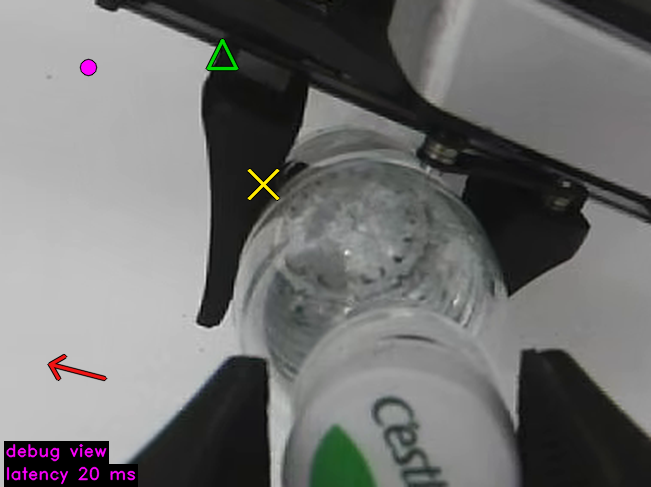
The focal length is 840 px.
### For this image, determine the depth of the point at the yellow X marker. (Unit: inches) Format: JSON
{"estimate_in": 8.0}

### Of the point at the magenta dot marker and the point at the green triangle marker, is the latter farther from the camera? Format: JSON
{"estimate": false}

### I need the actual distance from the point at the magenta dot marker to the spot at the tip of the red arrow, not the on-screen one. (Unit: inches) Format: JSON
{"estimate_in": 3.9}

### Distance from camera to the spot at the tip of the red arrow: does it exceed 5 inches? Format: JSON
{"estimate": true}

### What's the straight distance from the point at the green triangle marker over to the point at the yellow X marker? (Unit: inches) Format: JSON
{"estimate_in": 1.3}

